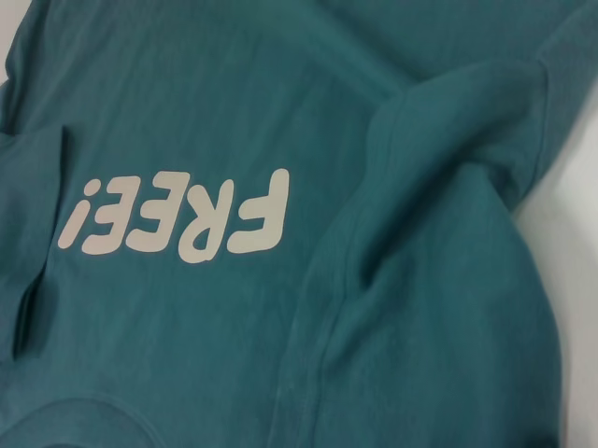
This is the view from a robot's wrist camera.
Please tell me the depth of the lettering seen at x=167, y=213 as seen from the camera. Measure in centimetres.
33.8 cm
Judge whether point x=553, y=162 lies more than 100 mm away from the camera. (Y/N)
Y
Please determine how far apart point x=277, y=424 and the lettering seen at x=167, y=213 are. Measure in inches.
5.9 in
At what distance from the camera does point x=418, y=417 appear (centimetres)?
21.2 cm
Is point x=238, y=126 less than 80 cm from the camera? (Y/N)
Y
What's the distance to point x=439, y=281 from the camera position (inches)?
9.1 in
